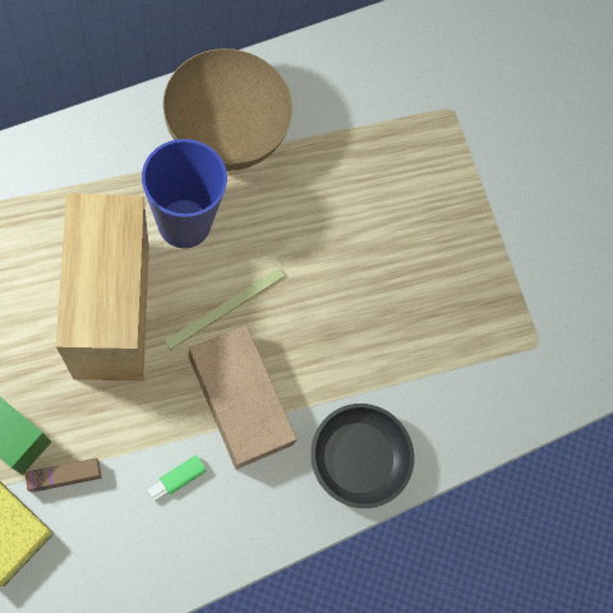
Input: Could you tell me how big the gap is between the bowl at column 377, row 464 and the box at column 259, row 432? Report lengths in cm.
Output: 1.6
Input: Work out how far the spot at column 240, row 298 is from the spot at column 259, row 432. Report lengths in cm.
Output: 14.5
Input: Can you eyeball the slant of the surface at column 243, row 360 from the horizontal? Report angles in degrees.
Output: 0
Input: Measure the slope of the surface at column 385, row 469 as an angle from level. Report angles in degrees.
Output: 2
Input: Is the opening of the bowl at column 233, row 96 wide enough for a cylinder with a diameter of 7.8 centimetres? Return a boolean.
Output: true
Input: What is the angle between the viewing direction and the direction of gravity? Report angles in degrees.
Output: 19
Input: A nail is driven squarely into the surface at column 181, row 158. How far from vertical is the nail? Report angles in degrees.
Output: 84
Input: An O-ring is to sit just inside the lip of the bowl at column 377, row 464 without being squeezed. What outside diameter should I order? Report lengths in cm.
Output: 9.0
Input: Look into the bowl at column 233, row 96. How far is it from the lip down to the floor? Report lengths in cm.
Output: 6.5
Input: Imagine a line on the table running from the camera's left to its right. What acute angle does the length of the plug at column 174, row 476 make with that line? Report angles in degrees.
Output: 34
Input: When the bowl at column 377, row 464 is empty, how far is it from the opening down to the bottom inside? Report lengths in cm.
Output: 1.9
